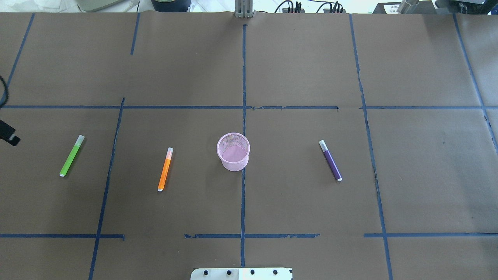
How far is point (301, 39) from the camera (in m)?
1.00
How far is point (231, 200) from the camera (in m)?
0.79
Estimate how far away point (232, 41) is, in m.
0.99
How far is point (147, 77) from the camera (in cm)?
93.4
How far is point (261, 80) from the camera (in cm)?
93.6
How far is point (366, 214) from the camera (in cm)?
78.3
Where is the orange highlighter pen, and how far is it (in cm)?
(163, 176), 80.4 cm
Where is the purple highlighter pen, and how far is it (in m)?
(330, 160), 0.827 m
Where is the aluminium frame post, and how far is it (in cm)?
(243, 8), 99.6 cm
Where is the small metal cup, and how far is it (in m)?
(406, 6), 1.075 m
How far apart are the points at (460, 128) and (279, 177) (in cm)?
61.4
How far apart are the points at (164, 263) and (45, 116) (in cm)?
61.3
